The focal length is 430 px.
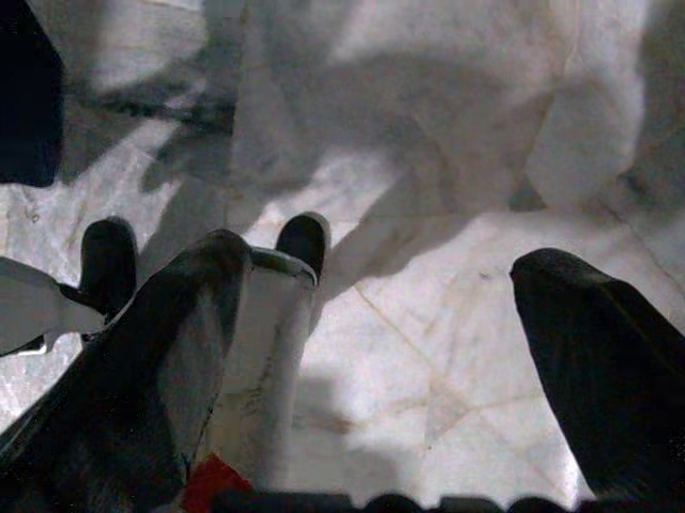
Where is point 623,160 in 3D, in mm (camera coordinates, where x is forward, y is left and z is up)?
(642, -425, 138)

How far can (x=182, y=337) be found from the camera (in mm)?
66

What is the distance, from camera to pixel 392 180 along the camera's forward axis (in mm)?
626

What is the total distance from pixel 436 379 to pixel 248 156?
43.3 cm

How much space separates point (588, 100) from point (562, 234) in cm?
20.1

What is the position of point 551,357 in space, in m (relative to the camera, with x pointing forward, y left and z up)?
(0.086, -0.042, -0.021)

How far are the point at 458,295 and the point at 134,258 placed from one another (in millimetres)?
478

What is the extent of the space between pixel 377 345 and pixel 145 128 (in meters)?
0.463

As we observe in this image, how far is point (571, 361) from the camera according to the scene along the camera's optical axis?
0.257 feet

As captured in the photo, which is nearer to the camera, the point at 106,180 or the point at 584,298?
the point at 584,298

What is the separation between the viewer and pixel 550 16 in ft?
2.027

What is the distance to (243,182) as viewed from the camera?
2.029ft

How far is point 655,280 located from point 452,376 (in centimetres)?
34.8

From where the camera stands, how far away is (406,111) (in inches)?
24.38

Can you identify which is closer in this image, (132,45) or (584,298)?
(584,298)

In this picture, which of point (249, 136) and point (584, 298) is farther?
point (249, 136)

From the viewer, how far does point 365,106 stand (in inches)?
24.31

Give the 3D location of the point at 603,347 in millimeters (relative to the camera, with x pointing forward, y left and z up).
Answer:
(69, -42, -16)

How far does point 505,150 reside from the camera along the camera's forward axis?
0.631 m

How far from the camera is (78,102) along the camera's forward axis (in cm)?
61.0

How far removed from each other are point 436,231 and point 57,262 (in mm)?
551
